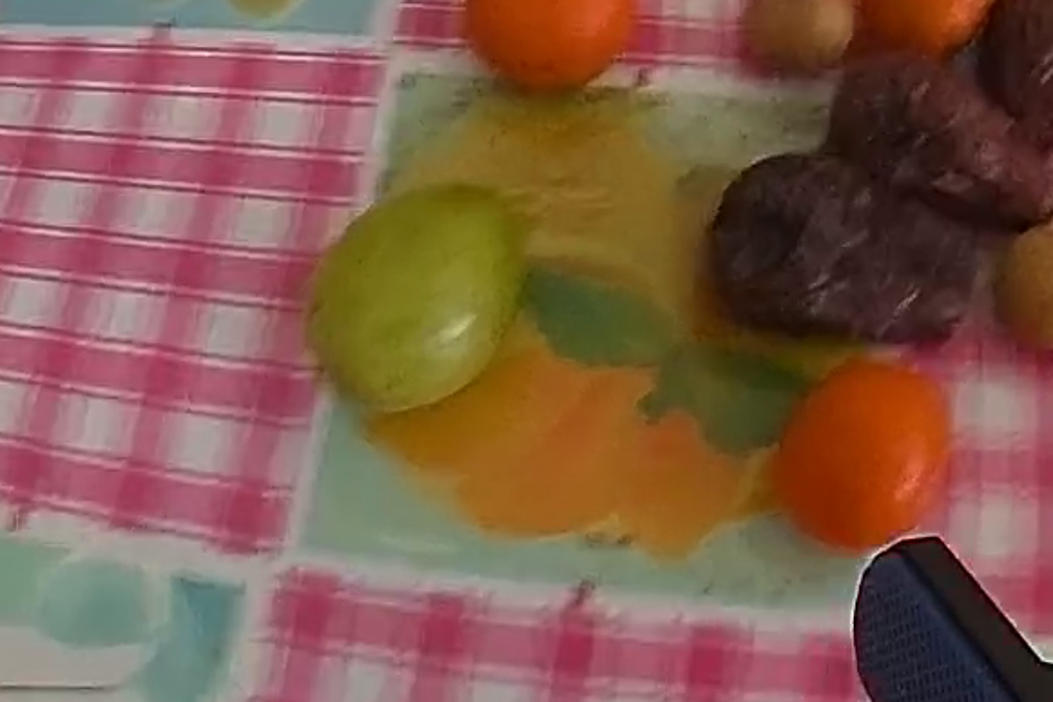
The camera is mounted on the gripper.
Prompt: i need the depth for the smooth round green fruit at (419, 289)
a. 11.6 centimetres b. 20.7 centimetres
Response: b

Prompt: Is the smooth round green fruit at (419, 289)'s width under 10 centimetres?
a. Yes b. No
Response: a

